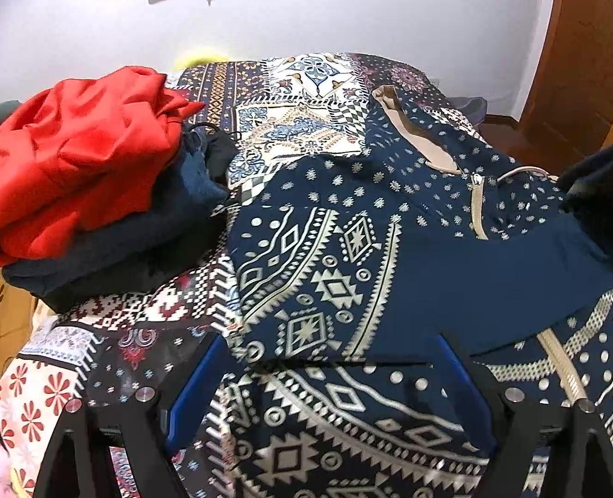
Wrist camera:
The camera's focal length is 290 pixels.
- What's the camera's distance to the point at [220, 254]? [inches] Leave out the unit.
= 10.1
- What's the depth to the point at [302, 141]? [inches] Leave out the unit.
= 12.7
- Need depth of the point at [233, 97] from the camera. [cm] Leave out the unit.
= 47.4
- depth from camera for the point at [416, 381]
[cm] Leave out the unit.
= 16.5
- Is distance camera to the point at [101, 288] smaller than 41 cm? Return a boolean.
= true
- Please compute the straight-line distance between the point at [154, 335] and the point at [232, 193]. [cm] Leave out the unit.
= 18.1
